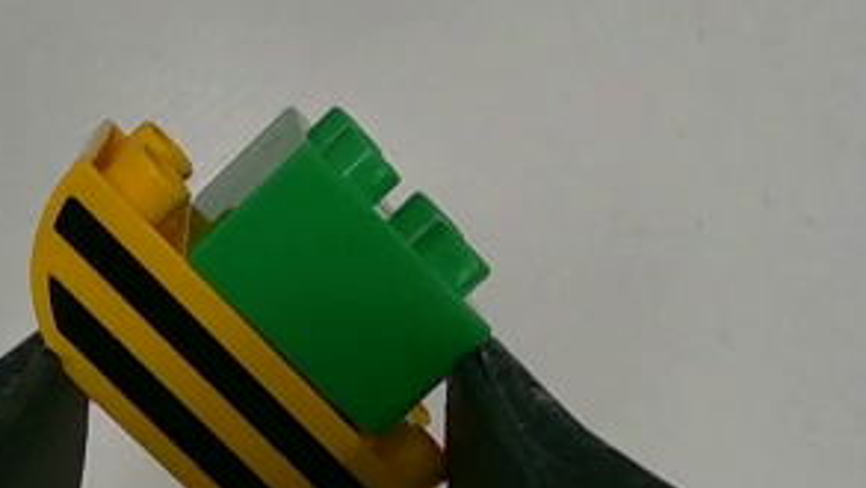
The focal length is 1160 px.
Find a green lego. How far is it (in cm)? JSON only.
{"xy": [359, 291], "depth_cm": 12.9}
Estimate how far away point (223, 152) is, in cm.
30.9
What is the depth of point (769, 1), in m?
0.383
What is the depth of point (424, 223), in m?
0.130
